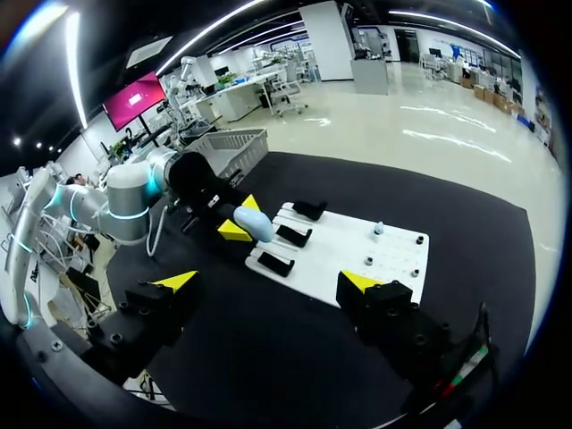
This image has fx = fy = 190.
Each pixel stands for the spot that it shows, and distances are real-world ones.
point (374, 172) to point (344, 203) dist: 12.4 cm.
point (374, 172) camera range: 39.6 cm.
depth reading for point (337, 209): 35.8 cm.
